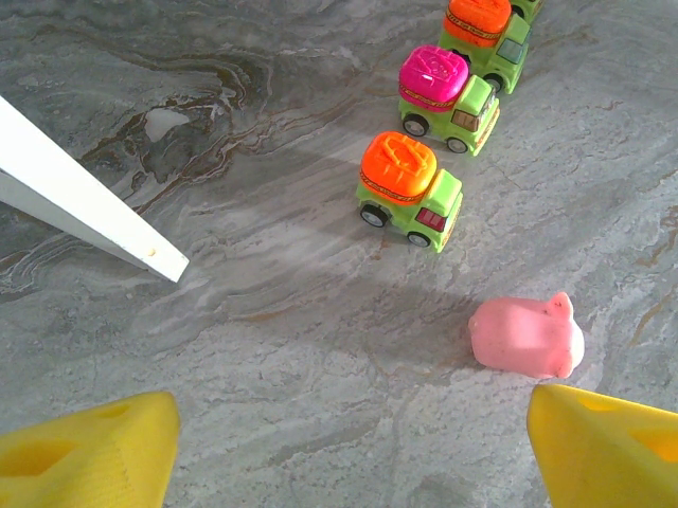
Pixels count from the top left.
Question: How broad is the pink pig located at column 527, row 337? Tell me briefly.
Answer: The pink pig located at column 527, row 337: about 42 millimetres.

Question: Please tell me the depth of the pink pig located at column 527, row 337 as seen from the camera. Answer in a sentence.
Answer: It's roughly 157 millimetres from the lens.

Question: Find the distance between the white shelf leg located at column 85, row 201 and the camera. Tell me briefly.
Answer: Roughly 111 millimetres.

